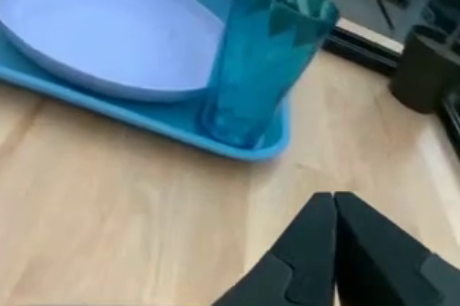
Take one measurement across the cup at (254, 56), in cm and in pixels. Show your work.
Actual span ≈ 7.1 cm
Edge pixels: (223, 37), (295, 83)
Span in the image = √((295 - 223)² + (83 - 37)²) = 85 px
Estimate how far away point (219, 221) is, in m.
0.37
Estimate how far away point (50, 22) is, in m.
0.47
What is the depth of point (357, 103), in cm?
62.8
